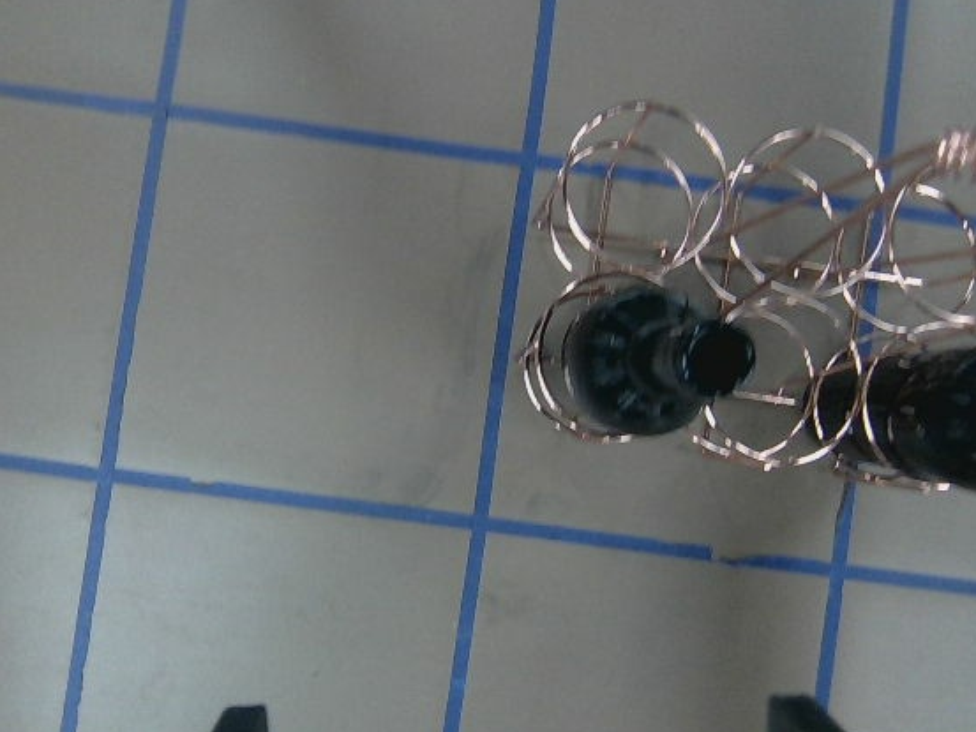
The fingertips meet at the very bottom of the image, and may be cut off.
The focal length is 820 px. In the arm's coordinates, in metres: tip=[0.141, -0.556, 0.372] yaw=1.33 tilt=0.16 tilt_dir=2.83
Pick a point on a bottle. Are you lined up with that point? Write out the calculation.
Bottle: pixel (650, 362)
Where the gripper would land: (466, 545)
Gap right in the image ≈ 0.073 m
Gap up in the image ≈ 0.093 m
Image right, in the arm's axes = (cos(yaw), sin(yaw)) = (cos(1.33), sin(1.33)) = (0.238, 0.971)
Image up, in the arm's axes = (-sin(yaw), cos(yaw)) = (-0.971, 0.238)
Move = gap right × image right + gap up × image up = 0.073 × (0.238, 0.971) + 0.093 × (-0.971, 0.238) = (-0.073, 0.093) m
Goal = tip + move = (0.141, -0.556) + (-0.073, 0.093) = (0.068, -0.463) m
Distance to move = √((-0.073)² + 0.093²) = 0.118 m
Lined up (within 0.02 m)? 0.118 ≥ 0.02, so no
